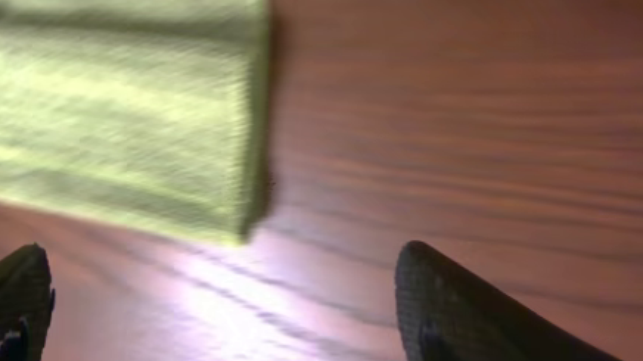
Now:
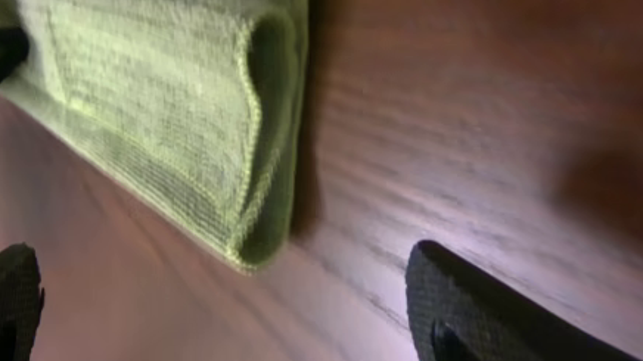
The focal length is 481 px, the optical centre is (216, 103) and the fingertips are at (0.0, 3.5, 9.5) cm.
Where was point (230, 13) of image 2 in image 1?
[231, 53]
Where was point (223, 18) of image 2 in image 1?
[225, 56]
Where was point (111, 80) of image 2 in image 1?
[50, 121]
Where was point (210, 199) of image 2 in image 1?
[200, 203]
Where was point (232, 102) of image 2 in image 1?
[220, 121]
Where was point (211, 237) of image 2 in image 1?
[204, 233]
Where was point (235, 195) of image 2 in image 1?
[229, 193]
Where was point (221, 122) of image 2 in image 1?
[203, 139]
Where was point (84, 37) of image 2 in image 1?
[18, 83]
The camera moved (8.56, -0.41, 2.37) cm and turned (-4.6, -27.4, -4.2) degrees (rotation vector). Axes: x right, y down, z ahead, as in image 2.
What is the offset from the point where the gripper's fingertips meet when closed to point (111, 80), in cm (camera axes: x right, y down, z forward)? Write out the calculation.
Match in image 1: (50, 121)
Lens distortion: small
Without the rotation = (50, 121) rotated by (4.6, 27.4, 4.2) degrees = (287, 78)
Shift in x = 287 − 111 = 176 px
Pixels from centre = 287 − 216 = 71 px
Depth = (focal length × move right − pixels from centre × move ahead) / shift = (481 × 8.56 − 71 × 2.37) / 176 = (4117.36 − 168.27) / 176 = 3949.09 / 176 = 22.4 cm
Right of the camera = (x − centre x) × depth / focal length = (111 − 216) × 22.4 / 481 = -4.9 cm
Down from the camera = (y − centre y) × depth / focal length = (80 − 103) × 22.4 / 481 = -1.1 cm
Offset = (right, down, depth) − fingertips = (-4.9, -1.1, 22.4) − (0.0, 3.5, 9.5) = (-4.9, -4.6, 12.9) cm
Between the fingers? no
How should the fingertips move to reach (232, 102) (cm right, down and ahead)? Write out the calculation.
Match in image 1: (220, 121)
Lens distortion: small
Without the rotation = (220, 121) rotated by (4.6, 27.4, 4.2) degrees = (470, 91)
Shift in x = 470 − 232 = 238 px
Pixels from centre = 470 − 216 = 254 px
Depth = (focal length × move right − pixels from centre × move ahead) / shift = (481 × 8.56 − 254 × 2.37) / 238 = (4117.36 − 601.98) / 238 = 3515.38 / 238 = 14.8 cm
Right of the camera = (x − centre x) × depth / focal length = (232 − 216) × 14.8 / 481 = 0.5 cm
Down from the camera = (y − centre y) × depth / focal length = (102 − 103) × 14.8 / 481 = 0.0 cm
Offset = (right, down, depth) − fingertips = (0.5, 0.0, 14.8) − (0.0, 3.5, 9.5) = (0.5, -3.5, 5.3) cm
Between the fingers? no
